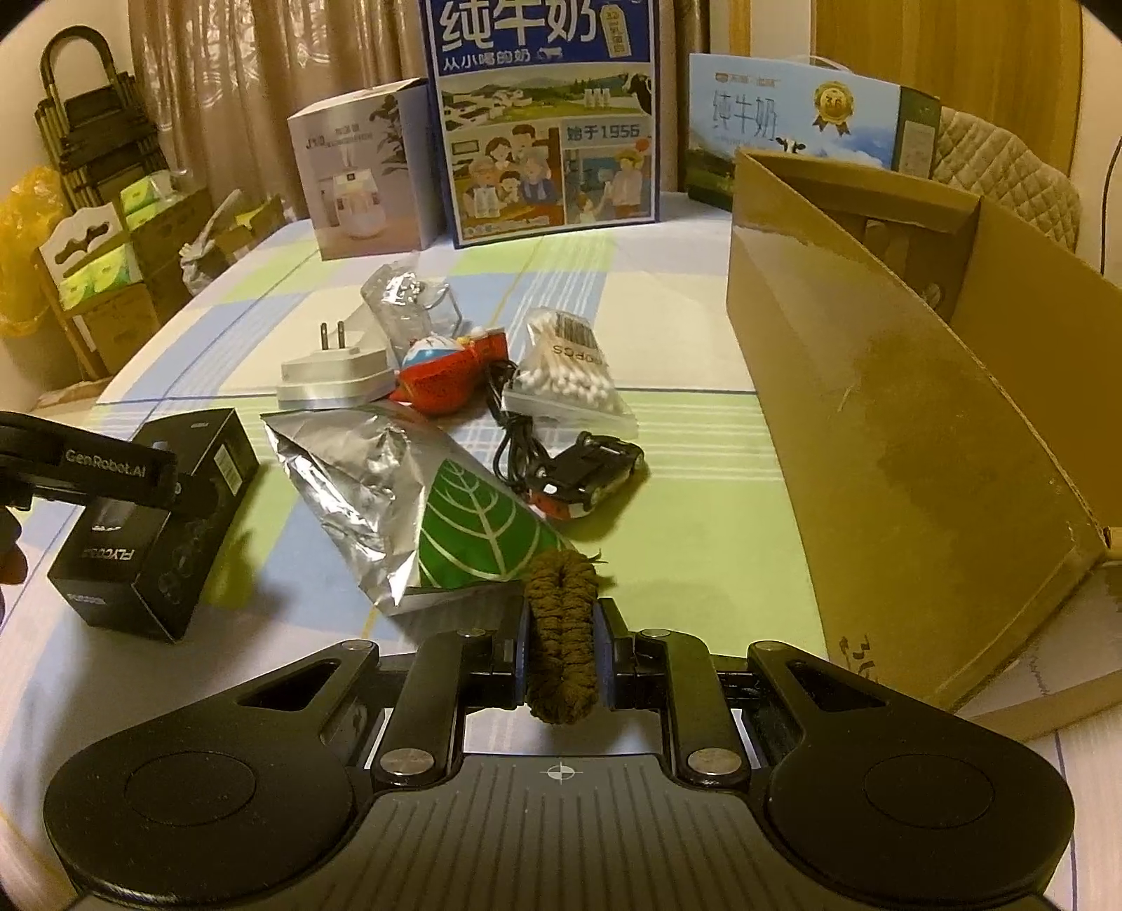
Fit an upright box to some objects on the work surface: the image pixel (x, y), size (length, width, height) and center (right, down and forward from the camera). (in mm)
- black toy car: [568, 485]; [58, 30, 26]; [12, 12, 241] mm

